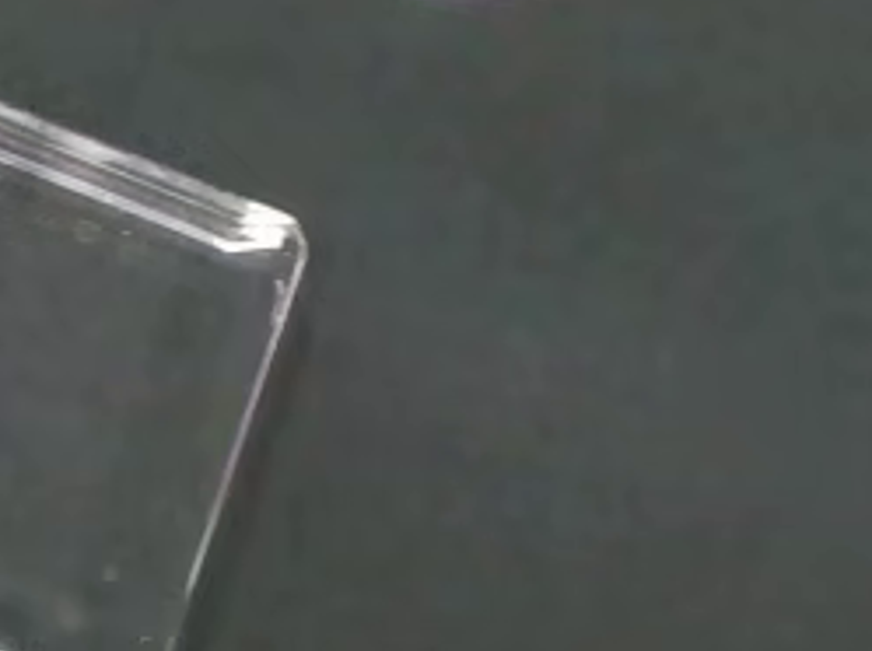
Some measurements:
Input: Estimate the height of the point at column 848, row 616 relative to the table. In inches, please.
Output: 0.0
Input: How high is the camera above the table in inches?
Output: 12.3
